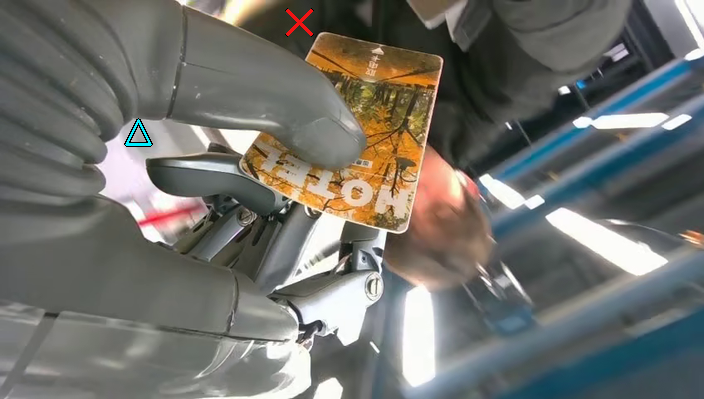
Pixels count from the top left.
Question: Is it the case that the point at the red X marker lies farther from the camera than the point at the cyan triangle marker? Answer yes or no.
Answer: No

